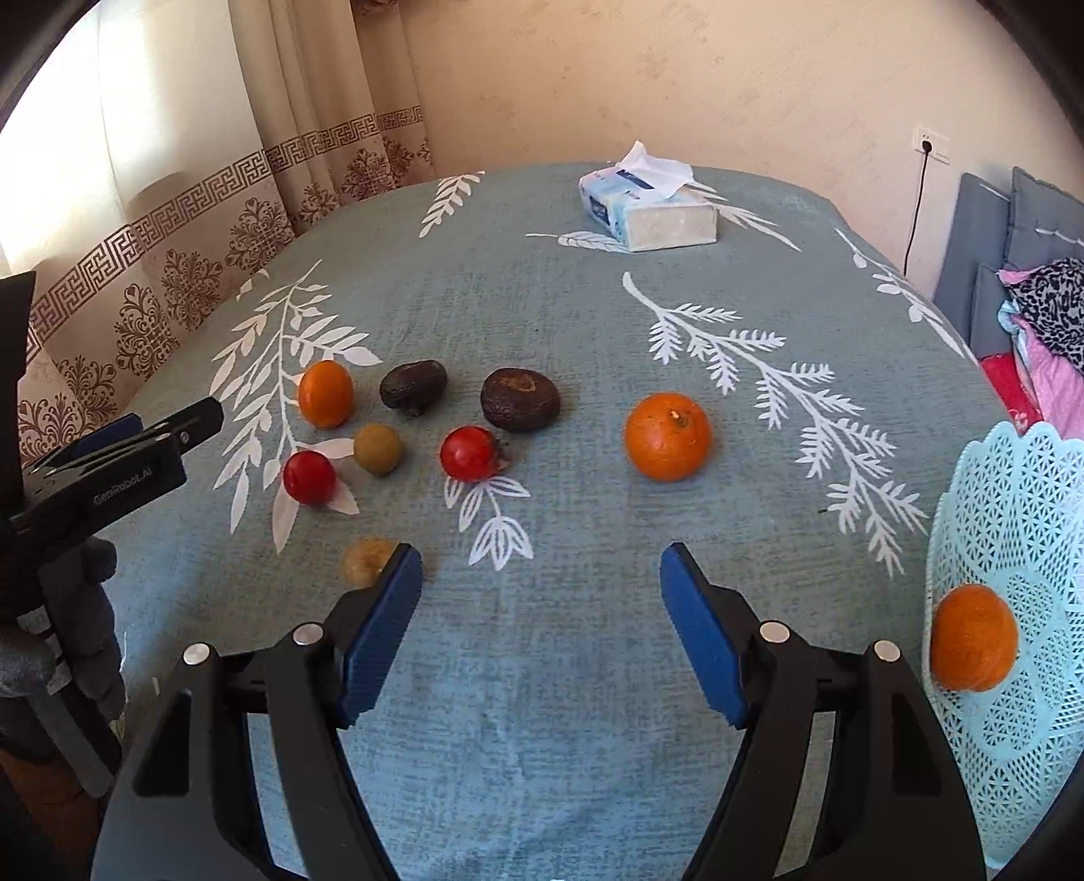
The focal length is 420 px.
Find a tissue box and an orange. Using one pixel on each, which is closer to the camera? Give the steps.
Tissue box: at (615, 197), depth ≈ 31.7 cm
Orange: at (668, 429), depth ≈ 16.7 cm
Compare the depths: 16.7 < 31.7
Closer: orange
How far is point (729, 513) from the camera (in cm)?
16.8
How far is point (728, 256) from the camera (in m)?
0.31
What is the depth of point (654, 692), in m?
0.12
